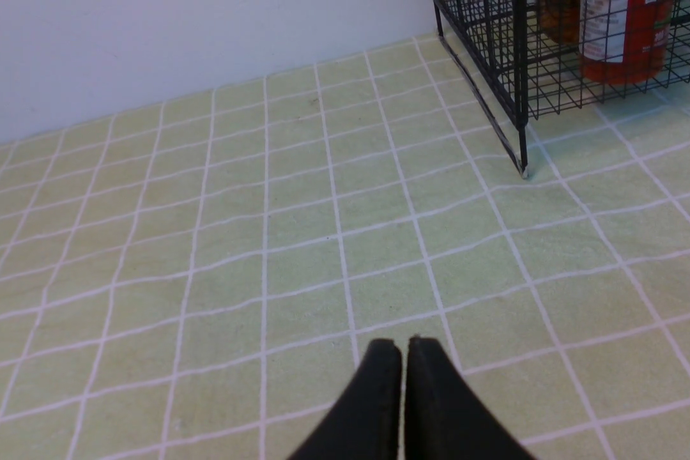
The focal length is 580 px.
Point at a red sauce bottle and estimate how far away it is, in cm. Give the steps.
Pixel: (625, 24)
Edge pixels: (581, 42), (666, 42)
Apparent span = 666 − 581 = 85 px
Physical span ≈ 5.1 cm
Distance = focal length × physical span ÷ apparent span = 580 × 5.1 ÷ 85 = 34.8 cm
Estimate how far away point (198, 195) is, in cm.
42.4
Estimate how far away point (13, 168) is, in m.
0.51
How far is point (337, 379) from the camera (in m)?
0.28
